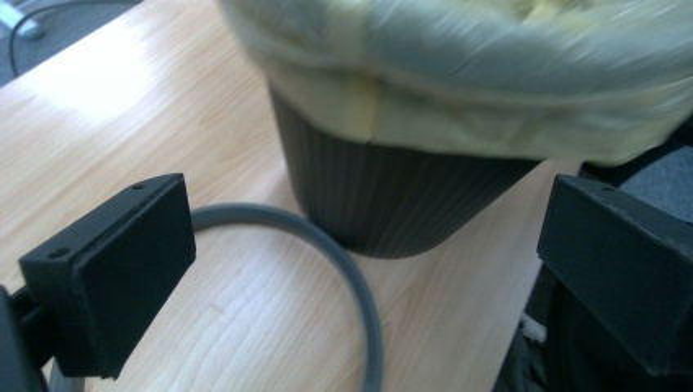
### what's the real distance the point at (74, 92) to the bin near (393, 191)
No need to be exact. Write numbers in words.
forty-two centimetres

### Please estimate how far the point at (564, 80) lies from the point at (626, 93). No need to be exact. Write numbers in words.
two centimetres

### Quick one: depth of the point at (670, 121)? No need to be exact. Write numbers in words.
twelve centimetres

### Camera-to-point at (527, 56) range? No need to be exact. Write numbers in words.
ten centimetres

### At what distance from the camera does the point at (626, 93) appear? No need to be exact. Write numbers in words.
eleven centimetres

### Tell me if the point at (476, 285) is farther away than the bin near (393, 191). Yes or no?
yes

### As seen in the photo, which lies farther from the camera: the point at (74, 92) or the point at (510, 286)?
the point at (74, 92)

